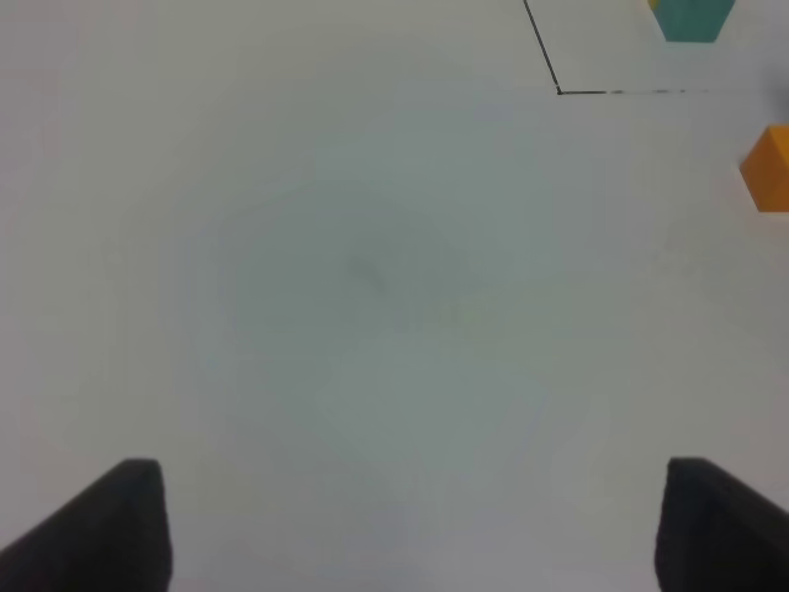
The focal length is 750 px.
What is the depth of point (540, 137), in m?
0.510
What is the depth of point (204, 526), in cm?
34.1
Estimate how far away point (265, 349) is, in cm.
39.7
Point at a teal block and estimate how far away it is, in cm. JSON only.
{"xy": [694, 21], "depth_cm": 57.0}
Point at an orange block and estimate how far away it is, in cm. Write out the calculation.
Location: (766, 167)
Edge pixels: (764, 132), (764, 211)
Size in pixels = 211 - 132 = 79 px
True size ≈ 5.0 cm
Depth = focal length · true size / size in pixels = 750 · 5.0 / 79 = 47.5 cm
